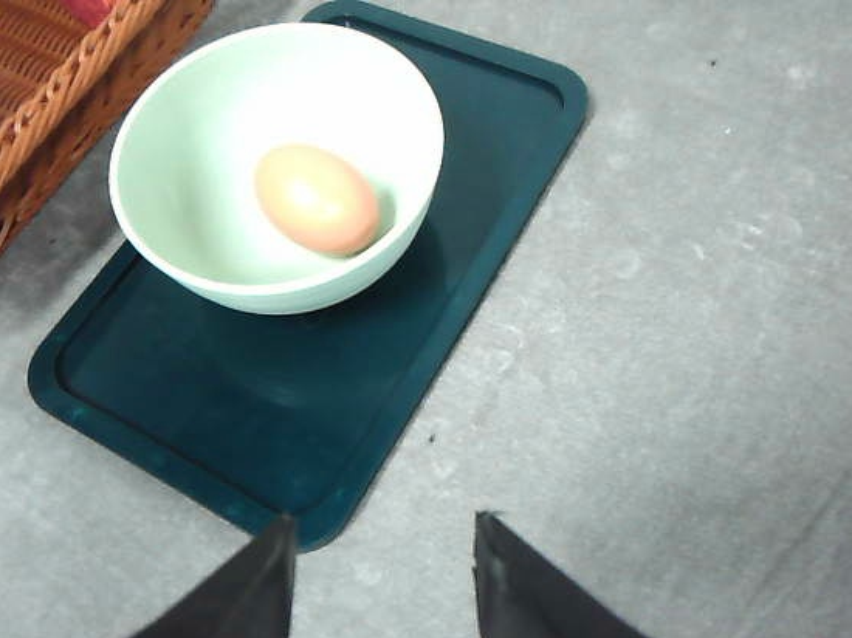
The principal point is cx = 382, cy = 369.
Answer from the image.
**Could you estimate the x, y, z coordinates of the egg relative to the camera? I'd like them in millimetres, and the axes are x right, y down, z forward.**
[-29, -74, 293]

